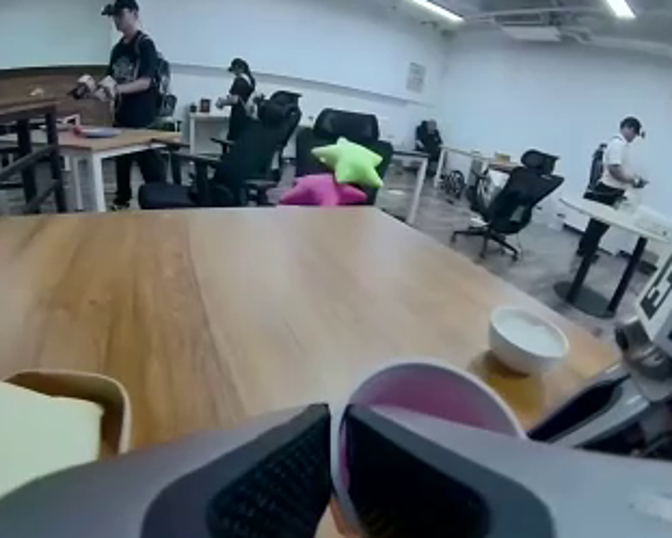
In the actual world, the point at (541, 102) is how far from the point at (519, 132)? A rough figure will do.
0.6 meters
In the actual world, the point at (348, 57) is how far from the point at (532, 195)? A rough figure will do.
4.3 meters
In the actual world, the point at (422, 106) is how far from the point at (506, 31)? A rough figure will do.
2.3 meters
